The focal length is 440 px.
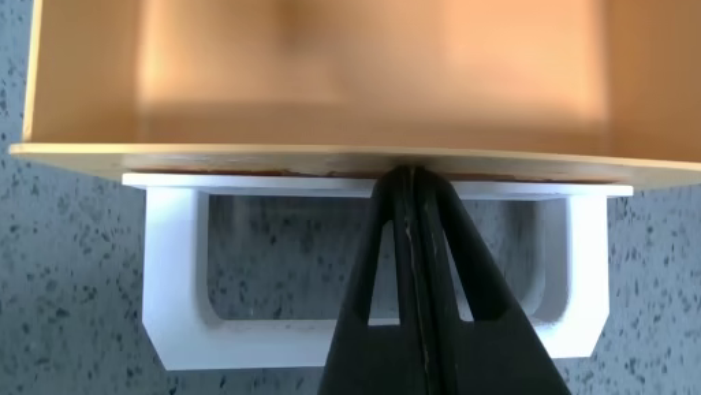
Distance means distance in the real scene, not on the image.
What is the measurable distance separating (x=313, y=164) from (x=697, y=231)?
183 millimetres

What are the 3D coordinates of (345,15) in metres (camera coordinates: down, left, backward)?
(-0.063, 0.002, -0.155)

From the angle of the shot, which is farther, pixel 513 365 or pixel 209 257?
pixel 209 257

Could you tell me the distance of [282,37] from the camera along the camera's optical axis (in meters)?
0.153

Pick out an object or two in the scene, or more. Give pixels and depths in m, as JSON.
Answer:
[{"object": "white loop handle", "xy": [171, 279], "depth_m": 0.137}]

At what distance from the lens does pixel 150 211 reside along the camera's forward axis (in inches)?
5.42

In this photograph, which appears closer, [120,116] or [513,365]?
[513,365]

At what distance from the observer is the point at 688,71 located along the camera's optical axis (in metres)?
0.133

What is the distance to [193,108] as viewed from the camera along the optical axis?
0.148 metres

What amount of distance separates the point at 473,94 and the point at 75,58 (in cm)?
12.1

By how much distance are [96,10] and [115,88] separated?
22 mm

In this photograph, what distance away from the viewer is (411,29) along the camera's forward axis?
6.12 inches

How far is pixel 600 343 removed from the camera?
0.591 feet

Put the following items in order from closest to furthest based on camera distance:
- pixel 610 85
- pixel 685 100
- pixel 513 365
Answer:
pixel 513 365 < pixel 685 100 < pixel 610 85

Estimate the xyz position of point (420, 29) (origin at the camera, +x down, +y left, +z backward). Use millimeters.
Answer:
(-60, -25, -156)

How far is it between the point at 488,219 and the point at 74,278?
0.160 meters

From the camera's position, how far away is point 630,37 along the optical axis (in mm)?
153

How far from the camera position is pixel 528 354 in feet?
0.240
